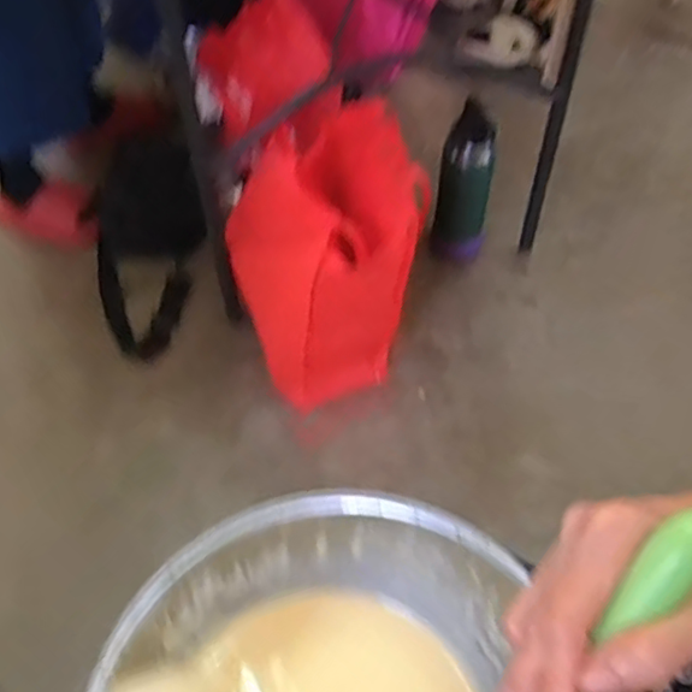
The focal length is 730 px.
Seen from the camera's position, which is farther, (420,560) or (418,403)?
(418,403)

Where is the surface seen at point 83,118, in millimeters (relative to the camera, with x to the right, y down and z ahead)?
(-582, -502, 1639)

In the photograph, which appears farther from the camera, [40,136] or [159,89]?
[159,89]

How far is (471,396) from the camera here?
1.224 m

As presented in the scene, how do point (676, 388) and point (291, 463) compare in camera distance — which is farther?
point (676, 388)

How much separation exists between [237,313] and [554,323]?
56.5 centimetres

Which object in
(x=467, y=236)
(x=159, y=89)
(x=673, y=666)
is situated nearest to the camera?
(x=673, y=666)

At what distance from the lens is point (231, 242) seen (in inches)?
45.69

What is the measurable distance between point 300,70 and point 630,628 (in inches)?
52.27

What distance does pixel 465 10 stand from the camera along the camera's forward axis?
82.48 inches

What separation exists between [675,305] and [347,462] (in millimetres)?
675

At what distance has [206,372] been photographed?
1.263 m

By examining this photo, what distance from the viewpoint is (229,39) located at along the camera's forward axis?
1.537 metres

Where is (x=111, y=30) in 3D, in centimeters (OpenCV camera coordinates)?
(-60.0, -80.2, 190.3)

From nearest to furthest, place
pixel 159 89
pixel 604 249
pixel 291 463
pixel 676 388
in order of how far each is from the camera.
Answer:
1. pixel 291 463
2. pixel 676 388
3. pixel 604 249
4. pixel 159 89

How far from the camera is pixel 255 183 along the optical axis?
1.094 meters

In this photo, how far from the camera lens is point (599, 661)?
26.1 cm

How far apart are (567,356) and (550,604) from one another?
106.1cm

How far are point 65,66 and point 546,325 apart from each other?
111.8 centimetres

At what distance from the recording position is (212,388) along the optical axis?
1.248m

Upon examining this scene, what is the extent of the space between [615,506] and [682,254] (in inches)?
55.74

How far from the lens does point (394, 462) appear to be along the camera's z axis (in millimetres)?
1129

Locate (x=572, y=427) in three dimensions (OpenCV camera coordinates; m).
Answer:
(0.367, 0.134, 1.197)
